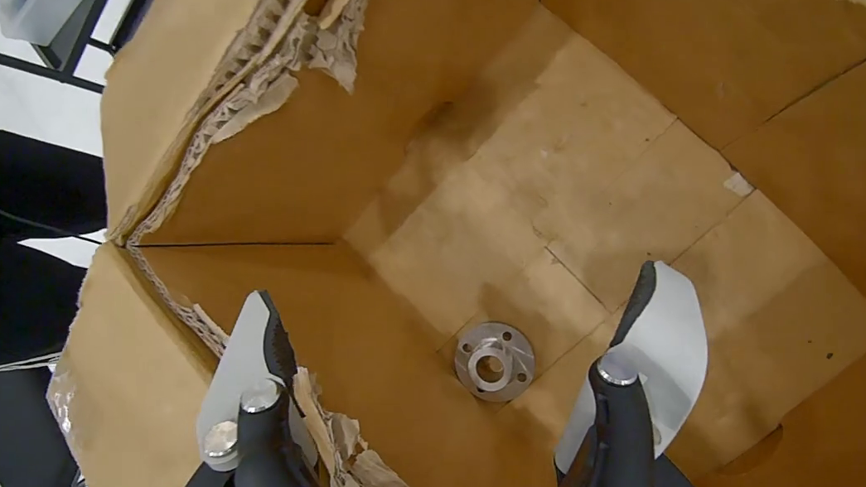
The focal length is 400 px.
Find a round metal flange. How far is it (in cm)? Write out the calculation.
Pixel: (495, 354)
Opposite edges: (454, 361), (534, 361)
Size in pixels = 534 - 454 = 80 px
True size ≈ 5.7 cm
Distance = focal length · true size / size in pixels = 400 · 5.7 / 80 = 28.5 cm
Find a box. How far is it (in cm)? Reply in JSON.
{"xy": [380, 175], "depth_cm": 28.7}
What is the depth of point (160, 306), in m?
0.166
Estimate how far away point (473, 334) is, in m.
0.283
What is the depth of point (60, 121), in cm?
141.0
